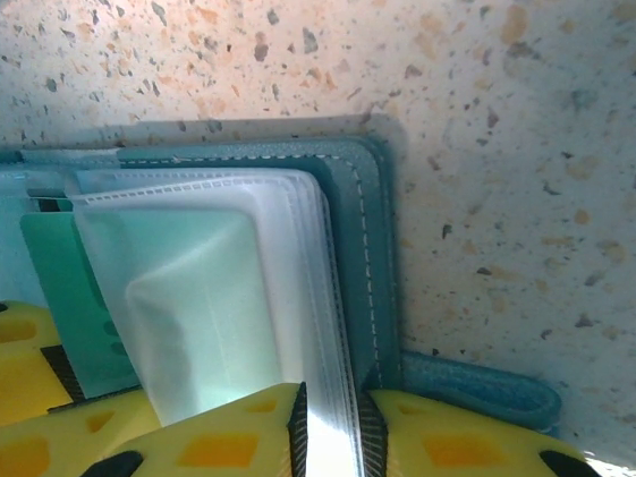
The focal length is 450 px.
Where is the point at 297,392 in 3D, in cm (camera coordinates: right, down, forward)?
(-0.4, 2.9, 8.3)

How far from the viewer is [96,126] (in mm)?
105

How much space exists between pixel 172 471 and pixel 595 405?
2.60 inches

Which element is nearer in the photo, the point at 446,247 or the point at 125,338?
the point at 446,247

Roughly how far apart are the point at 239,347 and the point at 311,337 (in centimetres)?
1.9

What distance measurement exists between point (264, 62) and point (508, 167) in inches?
1.74

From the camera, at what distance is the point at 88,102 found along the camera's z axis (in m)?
0.104

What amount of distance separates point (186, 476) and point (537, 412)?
57 mm

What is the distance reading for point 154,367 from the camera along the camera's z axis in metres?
0.106

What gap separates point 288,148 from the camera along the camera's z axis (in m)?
0.077

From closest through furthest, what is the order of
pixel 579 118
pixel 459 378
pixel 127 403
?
pixel 579 118
pixel 459 378
pixel 127 403

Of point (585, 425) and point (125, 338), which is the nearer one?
point (585, 425)

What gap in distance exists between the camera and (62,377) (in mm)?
112

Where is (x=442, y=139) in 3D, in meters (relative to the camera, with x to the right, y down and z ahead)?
(0.019, -0.015, 0.067)

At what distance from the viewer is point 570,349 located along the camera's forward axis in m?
0.069

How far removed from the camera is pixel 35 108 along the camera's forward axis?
114mm

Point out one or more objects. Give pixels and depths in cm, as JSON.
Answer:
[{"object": "card holder", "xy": [364, 224], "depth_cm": 7.5}]

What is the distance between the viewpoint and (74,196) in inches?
3.74
